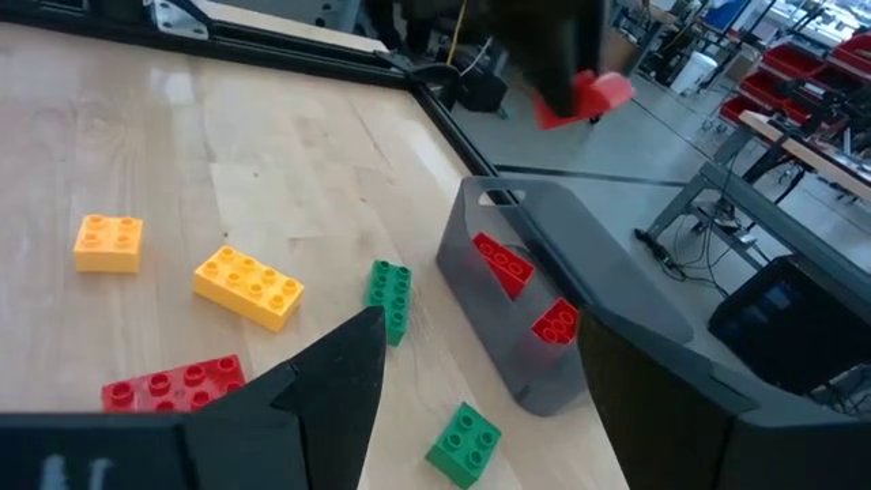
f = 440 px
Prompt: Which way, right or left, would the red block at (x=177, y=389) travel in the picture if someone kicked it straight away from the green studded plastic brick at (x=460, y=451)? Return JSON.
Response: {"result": "left"}

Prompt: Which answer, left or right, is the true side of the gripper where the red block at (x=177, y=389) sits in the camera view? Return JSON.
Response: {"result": "left"}

